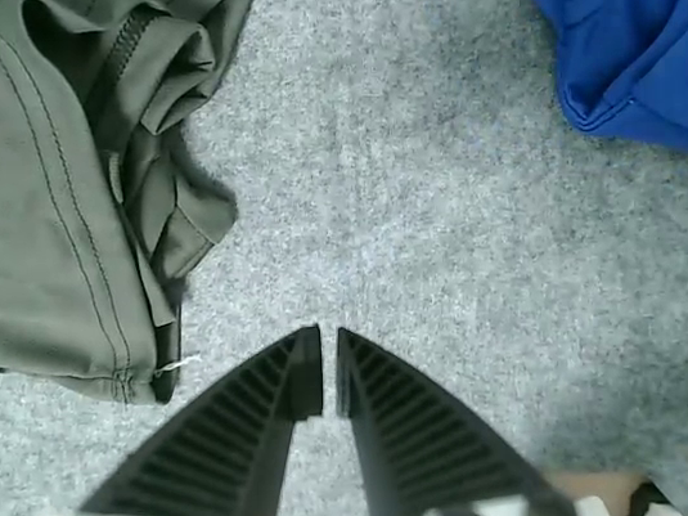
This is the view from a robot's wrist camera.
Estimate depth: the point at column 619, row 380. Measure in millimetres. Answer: 236
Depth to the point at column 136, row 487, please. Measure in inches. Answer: 3.3
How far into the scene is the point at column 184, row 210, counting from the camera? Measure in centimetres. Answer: 22.5
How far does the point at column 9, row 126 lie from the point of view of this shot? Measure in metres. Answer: 0.182
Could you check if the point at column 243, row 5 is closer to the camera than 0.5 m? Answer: yes
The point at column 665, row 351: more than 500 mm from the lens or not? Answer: no
